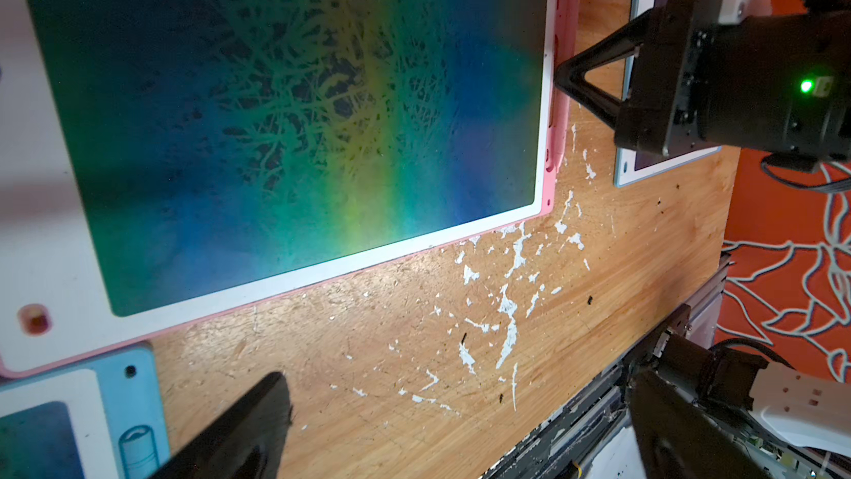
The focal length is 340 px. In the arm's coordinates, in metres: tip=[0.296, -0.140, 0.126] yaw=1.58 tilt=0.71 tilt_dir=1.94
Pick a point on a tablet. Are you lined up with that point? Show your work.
Tablet: at (259, 87)
Spot straight below the gripper: (330, 262)
Offset right in the image ≈ -0.023 m
Offset up in the image ≈ 0.079 m
Image right, in the arm's axes = (cos(yaw), sin(yaw)) = (cos(1.58), sin(1.58)) = (-0.009, 1.000)
Image up, in the arm's axes = (-sin(yaw), cos(yaw)) = (-1.000, -0.009)
Move = offset right × image right + offset up × image up = -0.023 × (-0.009, 1.000) + 0.079 × (-1.000, -0.009) = (-0.079, -0.024) m
Target = tip + move = (0.296, -0.140) + (-0.079, -0.024) = (0.217, -0.164) m
Length of the move = √((-0.079)² + (-0.024)²) = 0.083 m
Lined up (within 0.02 m)? 0.083 ≥ 0.02, so no
